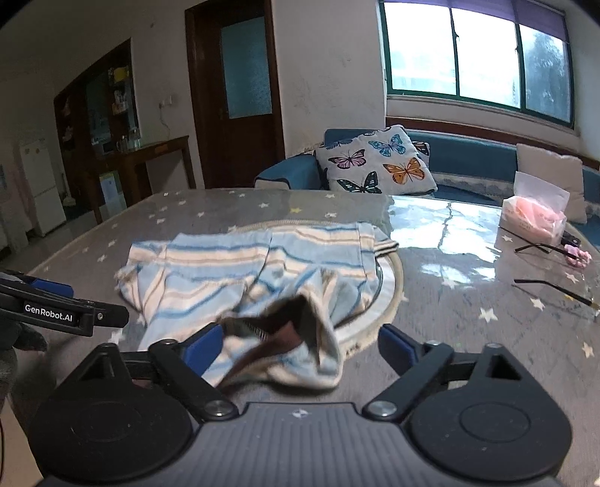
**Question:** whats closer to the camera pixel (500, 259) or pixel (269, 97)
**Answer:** pixel (500, 259)

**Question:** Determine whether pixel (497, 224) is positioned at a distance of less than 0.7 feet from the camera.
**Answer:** No

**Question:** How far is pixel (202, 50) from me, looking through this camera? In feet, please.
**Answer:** 6.3

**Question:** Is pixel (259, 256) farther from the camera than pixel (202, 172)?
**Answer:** No

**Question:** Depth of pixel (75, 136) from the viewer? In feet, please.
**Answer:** 9.6

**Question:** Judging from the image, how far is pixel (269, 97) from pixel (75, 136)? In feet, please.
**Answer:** 10.8

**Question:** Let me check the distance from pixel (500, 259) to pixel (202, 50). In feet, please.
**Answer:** 9.1

